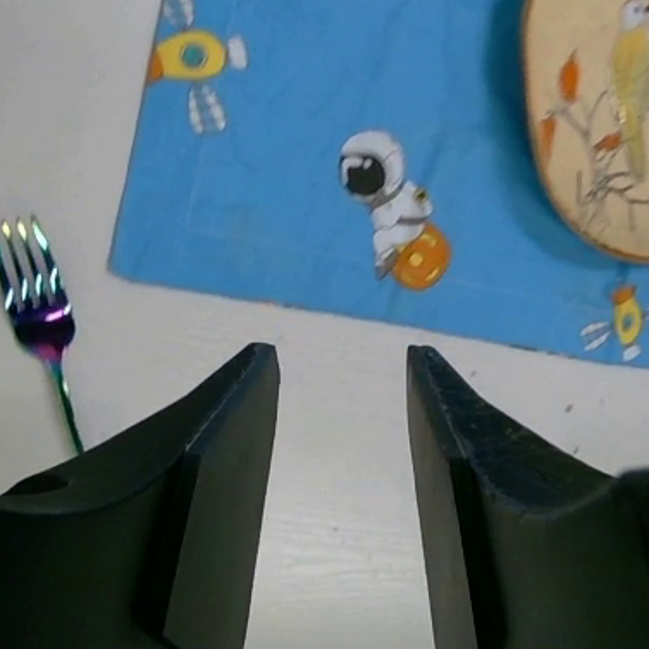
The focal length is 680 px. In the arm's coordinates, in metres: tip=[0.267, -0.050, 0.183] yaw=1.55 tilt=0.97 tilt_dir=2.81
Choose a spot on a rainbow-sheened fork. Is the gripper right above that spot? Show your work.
Rainbow-sheened fork: at (35, 302)
Spot straight below the gripper: (201, 325)
Offset right in the image ≈ -0.068 m
Offset up in the image ≈ 0.012 m
Image right, in the arm's axes = (cos(yaw), sin(yaw)) = (cos(1.55), sin(1.55)) = (0.021, 1.000)
Image up, in the arm's axes = (-sin(yaw), cos(yaw)) = (-1.000, 0.021)
Move = offset right × image right + offset up × image up = -0.068 × (0.021, 1.000) + 0.012 × (-1.000, 0.021) = (-0.013, -0.068) m
Goal = tip + move = (0.267, -0.050) + (-0.013, -0.068) = (0.254, -0.118) m
Distance to move = √((-0.013)² + (-0.068)²) = 0.069 m
Lined up (within 0.02 m)? 0.069 ≥ 0.02, so no
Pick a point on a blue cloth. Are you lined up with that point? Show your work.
Blue cloth: at (310, 67)
Spot straight below the gripper: (201, 325)
Offset right in the image ≈ 0.050 m
Offset up in the image ≈ 0.120 m
Image right, in the arm's axes = (cos(yaw), sin(yaw)) = (cos(1.55), sin(1.55)) = (0.021, 1.000)
Image up, in the arm's axes = (-sin(yaw), cos(yaw)) = (-1.000, 0.021)
Move = offset right × image right + offset up × image up = 0.050 × (0.021, 1.000) + 0.120 × (-1.000, 0.021) = (-0.119, 0.053) m
Goal = tip + move = (0.267, -0.050) + (-0.119, 0.053) = (0.148, 0.003) m
Distance to move = √((-0.119)² + 0.053²) = 0.130 m
Lined up (within 0.02 m)? 0.130 ≥ 0.02, so no
